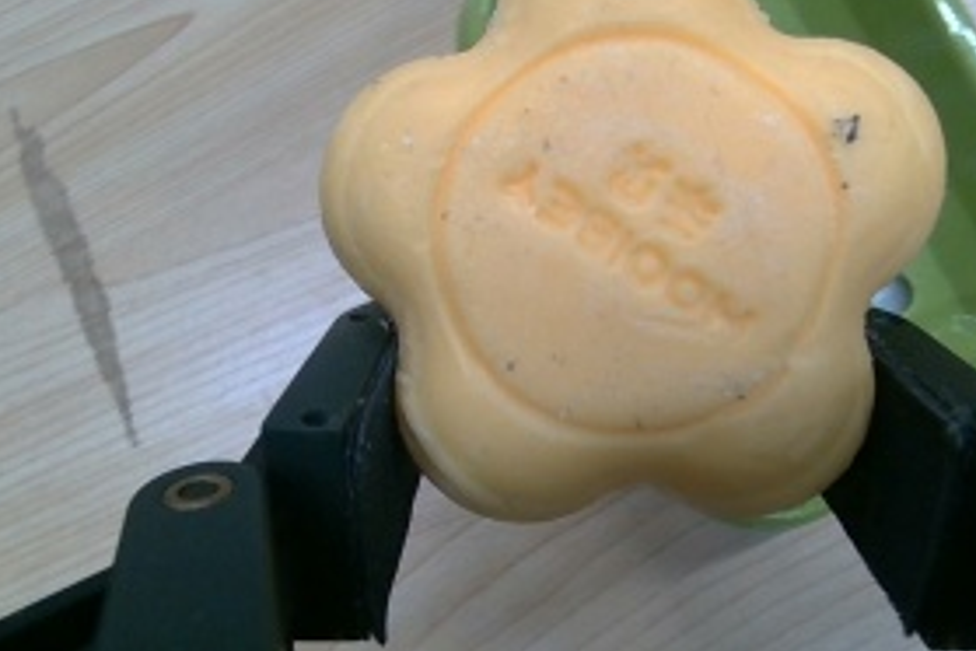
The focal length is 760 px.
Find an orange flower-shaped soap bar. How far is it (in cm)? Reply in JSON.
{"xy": [634, 187], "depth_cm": 6.8}
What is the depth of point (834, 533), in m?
0.17
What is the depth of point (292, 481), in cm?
7.1
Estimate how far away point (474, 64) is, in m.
0.07
